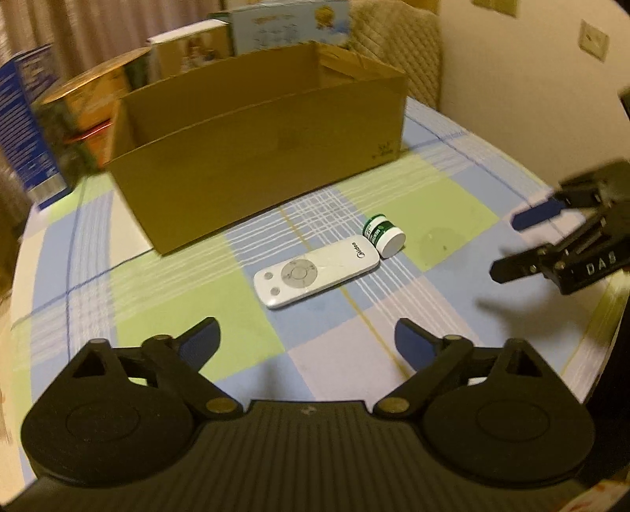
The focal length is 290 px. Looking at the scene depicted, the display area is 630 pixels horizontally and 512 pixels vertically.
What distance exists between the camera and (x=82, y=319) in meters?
0.24

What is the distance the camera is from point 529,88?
0.58 metres

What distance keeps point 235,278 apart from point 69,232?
11.56 inches

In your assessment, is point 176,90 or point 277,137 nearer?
point 277,137

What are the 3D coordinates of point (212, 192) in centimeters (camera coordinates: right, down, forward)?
(-9.3, -5.5, 27.2)

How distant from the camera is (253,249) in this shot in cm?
29.6

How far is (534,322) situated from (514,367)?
217mm

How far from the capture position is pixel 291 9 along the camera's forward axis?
0.41 m

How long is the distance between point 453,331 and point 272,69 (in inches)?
17.06

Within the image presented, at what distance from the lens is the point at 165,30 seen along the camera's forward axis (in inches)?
36.51

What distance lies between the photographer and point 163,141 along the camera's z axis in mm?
209

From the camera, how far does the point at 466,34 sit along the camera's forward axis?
66.0 centimetres

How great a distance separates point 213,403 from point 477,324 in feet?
0.79

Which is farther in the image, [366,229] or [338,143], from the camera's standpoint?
[338,143]

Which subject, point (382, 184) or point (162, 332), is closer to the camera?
point (162, 332)

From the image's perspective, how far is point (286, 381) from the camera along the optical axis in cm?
20.9

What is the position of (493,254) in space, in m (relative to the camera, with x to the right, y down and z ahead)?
(0.201, 0.006, 0.271)
